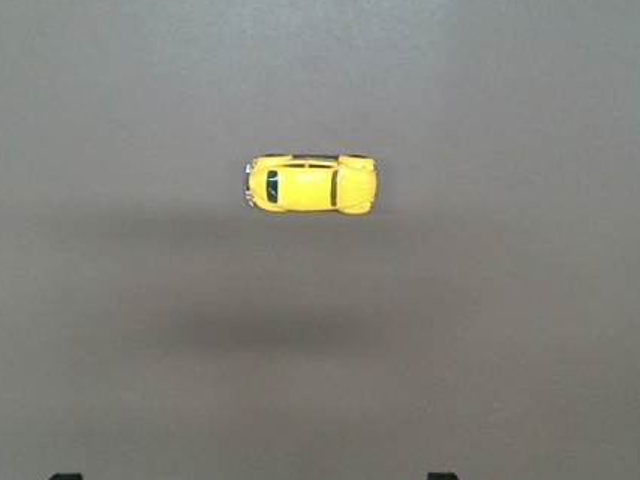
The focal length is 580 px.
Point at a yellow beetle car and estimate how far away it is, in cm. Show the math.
Pixel: (284, 182)
Edge pixels: (246, 184), (375, 184)
Size in pixels = 375 − 246 = 129 px
Physical size ≈ 10.6 cm
Distance = focal length × physical size / size in pixels = 580 × 10.6 / 129 = 47.7 cm
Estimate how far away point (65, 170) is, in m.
0.489
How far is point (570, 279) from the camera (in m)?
0.528
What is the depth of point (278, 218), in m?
0.506
